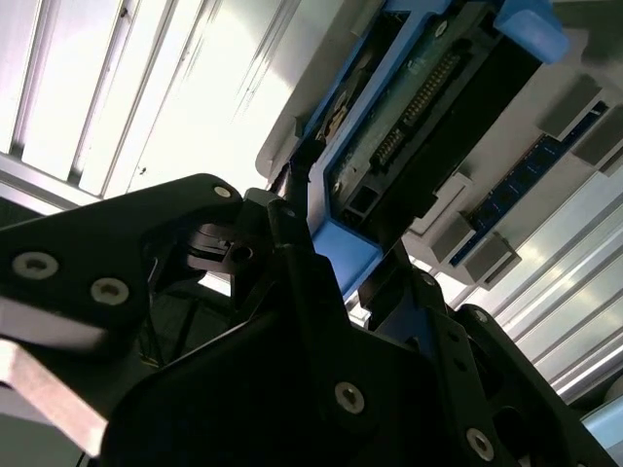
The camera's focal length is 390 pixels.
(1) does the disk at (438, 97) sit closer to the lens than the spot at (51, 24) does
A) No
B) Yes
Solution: B
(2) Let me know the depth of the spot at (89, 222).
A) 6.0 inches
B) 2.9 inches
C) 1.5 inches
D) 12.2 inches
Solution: B
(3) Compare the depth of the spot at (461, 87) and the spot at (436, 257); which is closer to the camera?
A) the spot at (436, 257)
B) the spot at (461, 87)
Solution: B
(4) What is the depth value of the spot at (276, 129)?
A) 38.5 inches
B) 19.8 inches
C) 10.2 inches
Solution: C
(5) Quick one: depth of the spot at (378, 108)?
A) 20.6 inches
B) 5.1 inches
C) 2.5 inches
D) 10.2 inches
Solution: B
